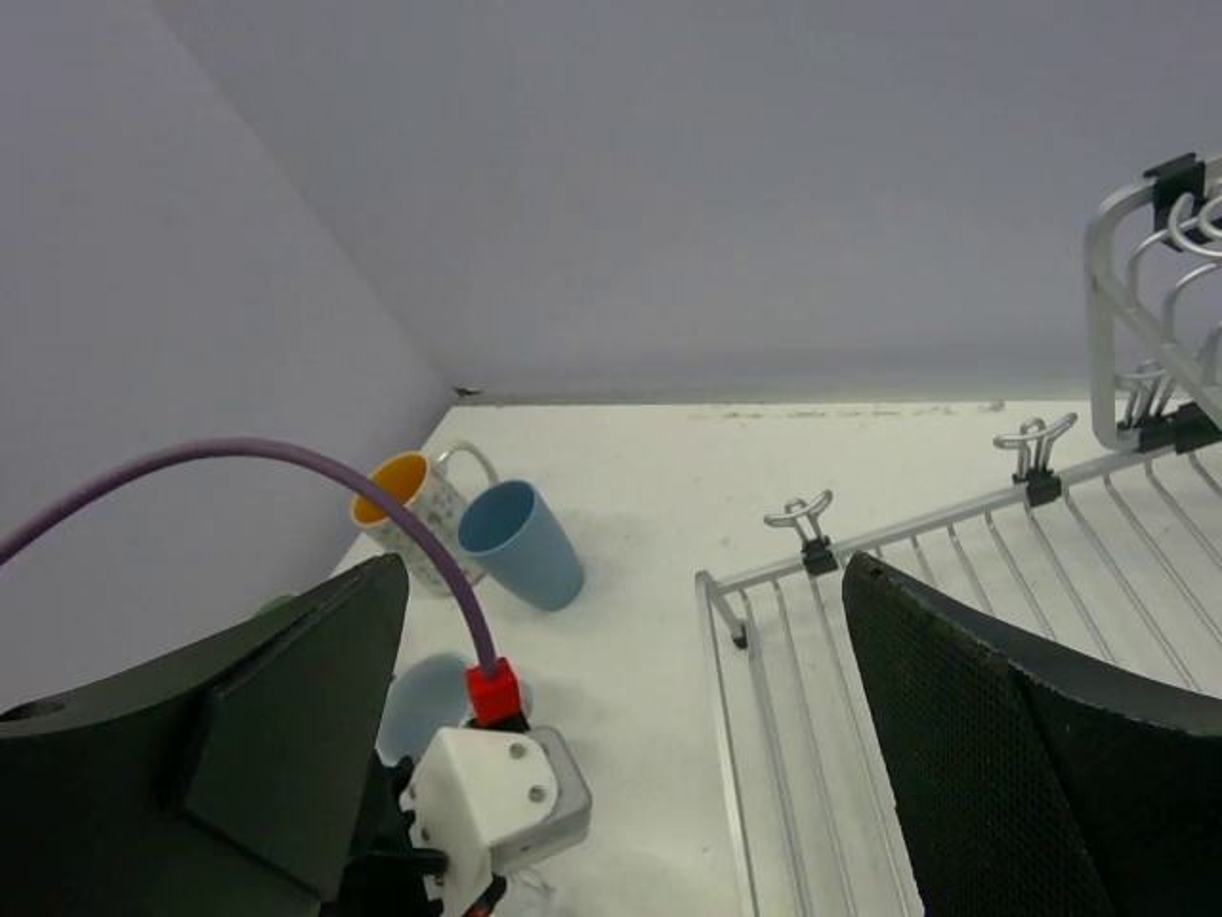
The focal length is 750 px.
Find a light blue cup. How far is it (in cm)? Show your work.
Pixel: (548, 577)
Edge pixels: (477, 498), (576, 596)
Span in pixels = √((576 - 477)² + (596 - 498)²) = 139 px
Real span ≈ 11.9 cm
Distance = focal length × real span / span in pixels = 750 × 11.9 / 139 = 64.2 cm
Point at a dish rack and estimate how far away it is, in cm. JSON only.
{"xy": [1093, 554], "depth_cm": 48.0}
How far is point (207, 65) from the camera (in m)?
0.749
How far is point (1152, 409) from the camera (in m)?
0.428
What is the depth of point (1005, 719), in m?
0.084
